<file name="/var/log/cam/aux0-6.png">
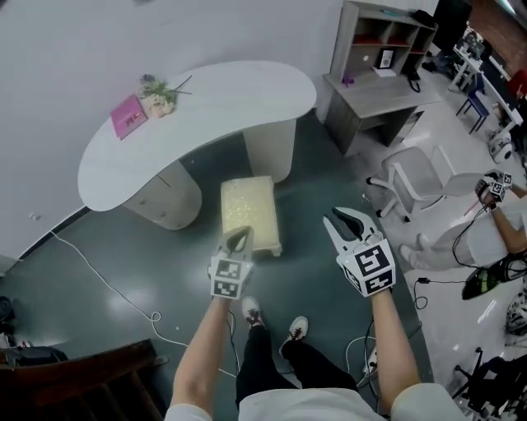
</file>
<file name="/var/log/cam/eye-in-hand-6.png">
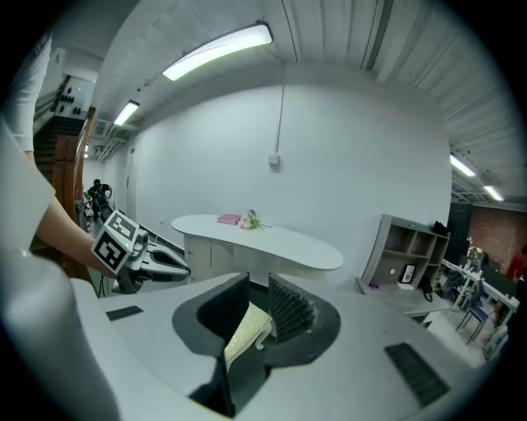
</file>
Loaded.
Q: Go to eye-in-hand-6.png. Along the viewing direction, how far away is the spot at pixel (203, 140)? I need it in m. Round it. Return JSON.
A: {"value_m": 1.3}
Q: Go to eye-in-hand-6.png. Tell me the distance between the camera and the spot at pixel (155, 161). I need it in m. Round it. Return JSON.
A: {"value_m": 1.6}
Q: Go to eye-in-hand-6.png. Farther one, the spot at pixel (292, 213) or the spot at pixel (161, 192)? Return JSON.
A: {"value": "spot at pixel (161, 192)"}
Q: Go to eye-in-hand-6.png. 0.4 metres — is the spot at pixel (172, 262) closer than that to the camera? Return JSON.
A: {"value": true}
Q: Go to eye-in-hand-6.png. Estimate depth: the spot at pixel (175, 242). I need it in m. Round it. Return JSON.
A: {"value_m": 1.6}
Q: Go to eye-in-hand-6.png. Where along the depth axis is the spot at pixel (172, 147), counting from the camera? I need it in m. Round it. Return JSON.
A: {"value_m": 1.4}
